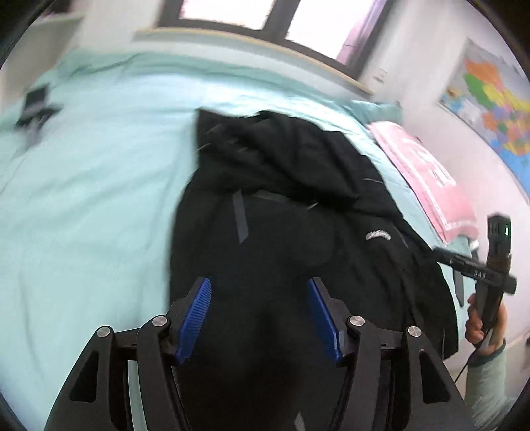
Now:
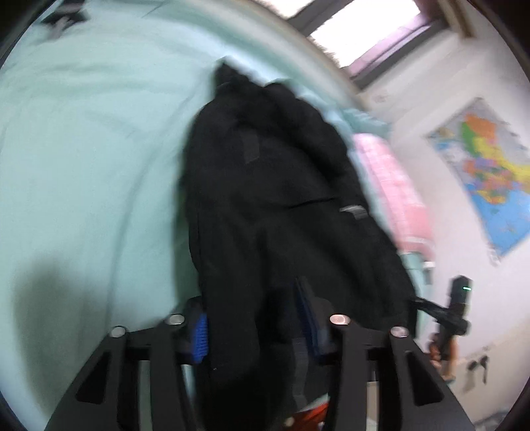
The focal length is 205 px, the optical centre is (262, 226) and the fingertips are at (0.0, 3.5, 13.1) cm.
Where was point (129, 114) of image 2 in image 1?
[113, 236]
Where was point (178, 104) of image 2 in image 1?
[160, 195]
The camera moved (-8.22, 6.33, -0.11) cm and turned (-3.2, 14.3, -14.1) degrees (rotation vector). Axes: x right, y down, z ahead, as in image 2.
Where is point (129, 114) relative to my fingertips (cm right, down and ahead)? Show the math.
Match in image 1: (113, 236)
Lens distortion: too large to triangulate
Estimated depth ≈ 14.2 cm
Right of the camera ≈ -12.5 cm
Down from the camera ≈ -10.5 cm
Offset = (right, down, depth) − fingertips = (-12.5, -10.5, 14.2) − (0.0, 3.5, 13.1) = (-12.5, -14.0, 1.1) cm
If I closed now, would that point be between the fingertips? no
